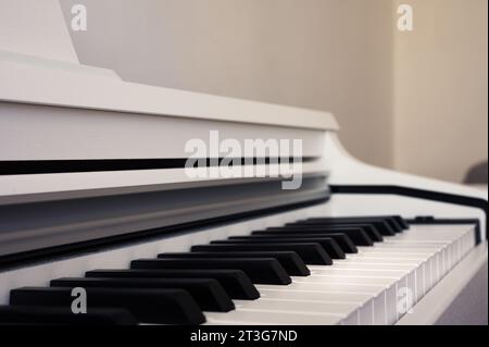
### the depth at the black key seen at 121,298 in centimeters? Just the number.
52.4

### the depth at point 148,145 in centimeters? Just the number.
64.2

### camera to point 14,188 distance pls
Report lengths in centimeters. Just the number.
52.3

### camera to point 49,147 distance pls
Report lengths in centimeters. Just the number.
55.2

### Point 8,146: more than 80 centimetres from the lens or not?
No.

